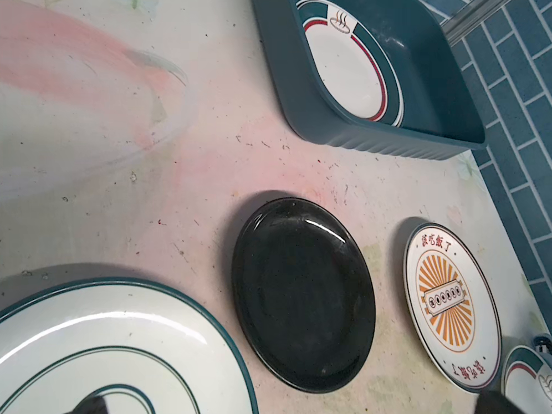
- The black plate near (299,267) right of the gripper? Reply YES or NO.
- YES
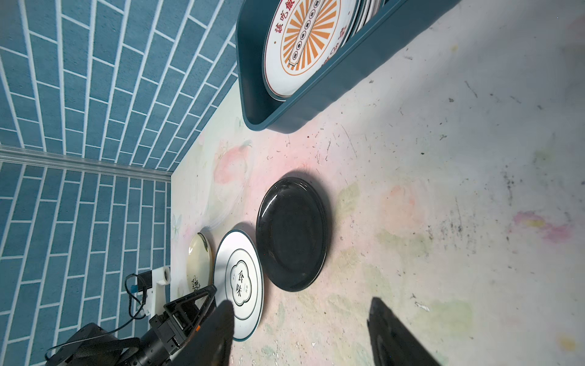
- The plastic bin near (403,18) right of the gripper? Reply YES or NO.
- YES
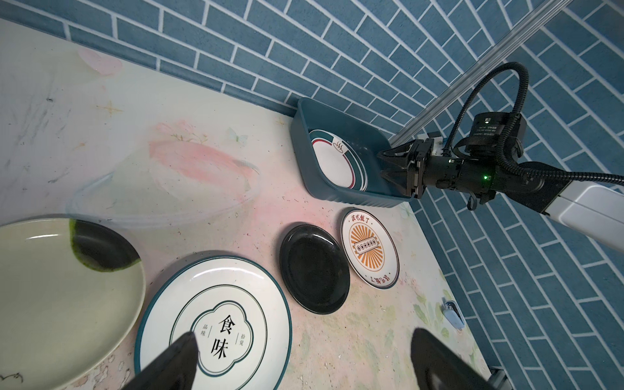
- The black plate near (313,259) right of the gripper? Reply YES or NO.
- YES
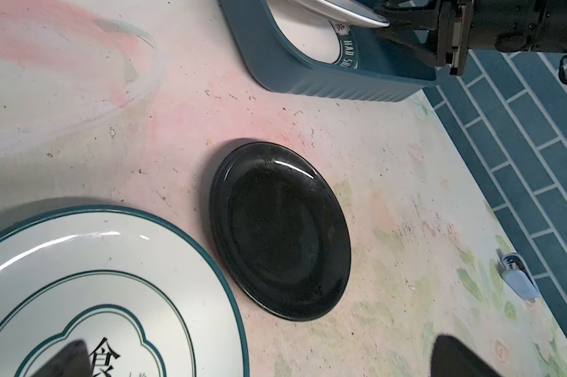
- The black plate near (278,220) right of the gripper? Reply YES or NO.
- YES
